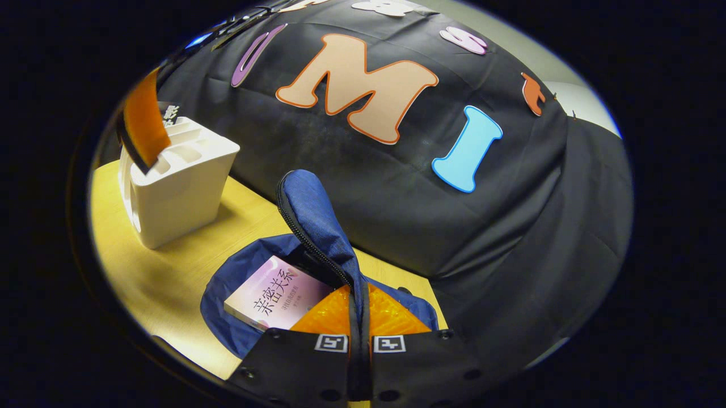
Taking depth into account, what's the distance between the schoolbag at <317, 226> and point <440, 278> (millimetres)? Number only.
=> 677
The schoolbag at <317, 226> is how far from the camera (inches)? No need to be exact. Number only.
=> 5
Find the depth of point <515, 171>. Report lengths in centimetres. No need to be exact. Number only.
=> 45
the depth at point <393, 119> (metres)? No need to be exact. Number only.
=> 0.43
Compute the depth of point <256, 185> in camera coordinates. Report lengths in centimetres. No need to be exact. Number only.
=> 53
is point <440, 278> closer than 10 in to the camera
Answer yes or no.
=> no
